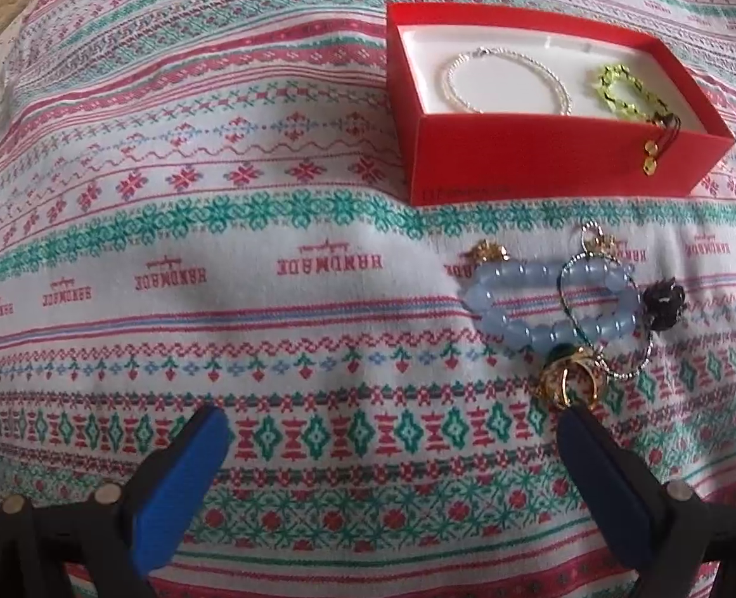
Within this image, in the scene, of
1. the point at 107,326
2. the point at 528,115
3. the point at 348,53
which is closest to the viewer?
the point at 528,115

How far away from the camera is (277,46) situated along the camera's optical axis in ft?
0.69

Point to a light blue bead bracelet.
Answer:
(553, 299)

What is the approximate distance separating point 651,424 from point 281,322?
0.533 ft

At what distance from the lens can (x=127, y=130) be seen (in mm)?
177

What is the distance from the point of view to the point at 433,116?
0.413ft

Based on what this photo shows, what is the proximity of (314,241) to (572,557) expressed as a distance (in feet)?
0.54

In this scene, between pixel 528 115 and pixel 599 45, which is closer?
pixel 528 115

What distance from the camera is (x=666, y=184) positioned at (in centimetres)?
16.5

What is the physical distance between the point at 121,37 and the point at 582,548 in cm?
45.0

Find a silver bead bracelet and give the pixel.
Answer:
[504,81]

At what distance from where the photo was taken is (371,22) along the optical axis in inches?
8.49

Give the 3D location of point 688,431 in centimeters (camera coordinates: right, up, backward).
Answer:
(15.0, -6.3, -12.9)

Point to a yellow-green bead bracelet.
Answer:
(628,90)

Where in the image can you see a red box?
[553, 160]

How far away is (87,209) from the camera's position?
15.8cm

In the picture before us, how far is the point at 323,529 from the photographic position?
0.396 feet

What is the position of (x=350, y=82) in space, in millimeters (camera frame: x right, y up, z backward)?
(-12, 127, -204)

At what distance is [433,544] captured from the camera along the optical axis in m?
0.12

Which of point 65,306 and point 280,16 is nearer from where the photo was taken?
point 65,306

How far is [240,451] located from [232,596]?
0.197 ft
